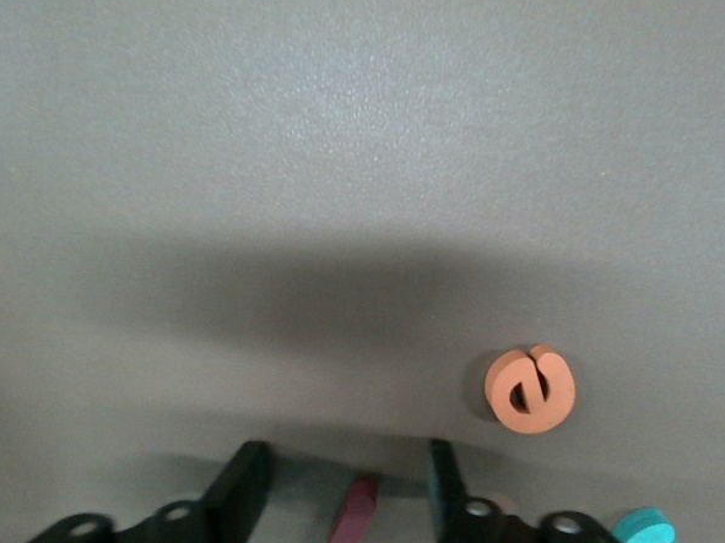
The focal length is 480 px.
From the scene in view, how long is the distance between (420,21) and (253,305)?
93 mm

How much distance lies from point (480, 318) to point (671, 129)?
0.077m

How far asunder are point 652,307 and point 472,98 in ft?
0.271

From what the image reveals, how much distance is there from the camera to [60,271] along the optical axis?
0.467ft

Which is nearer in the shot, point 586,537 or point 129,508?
point 586,537

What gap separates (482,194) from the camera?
0.450 ft

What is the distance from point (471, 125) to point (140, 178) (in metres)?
0.096

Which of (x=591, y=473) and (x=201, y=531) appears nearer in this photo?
(x=201, y=531)

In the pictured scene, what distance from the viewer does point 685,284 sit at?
140mm

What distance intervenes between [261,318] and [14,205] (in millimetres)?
78

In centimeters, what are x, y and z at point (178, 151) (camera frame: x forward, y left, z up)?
(13.7, 5.2, 3.4)

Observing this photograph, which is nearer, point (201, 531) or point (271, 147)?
point (201, 531)

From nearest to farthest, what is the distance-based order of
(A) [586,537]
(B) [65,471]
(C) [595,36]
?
(A) [586,537] < (C) [595,36] < (B) [65,471]

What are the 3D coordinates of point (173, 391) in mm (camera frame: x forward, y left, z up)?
(147, 59, -37)

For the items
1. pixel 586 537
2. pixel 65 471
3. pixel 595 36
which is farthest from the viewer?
pixel 65 471

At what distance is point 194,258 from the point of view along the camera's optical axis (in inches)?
5.55

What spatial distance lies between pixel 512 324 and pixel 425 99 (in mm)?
70

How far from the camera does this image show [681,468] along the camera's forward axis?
0.149 metres

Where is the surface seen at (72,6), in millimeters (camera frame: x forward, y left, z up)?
(132, 78, 72)

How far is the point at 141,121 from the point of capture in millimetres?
136

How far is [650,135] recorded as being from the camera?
0.440 feet

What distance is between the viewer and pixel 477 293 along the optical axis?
142mm

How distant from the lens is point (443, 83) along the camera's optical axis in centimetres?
13.3
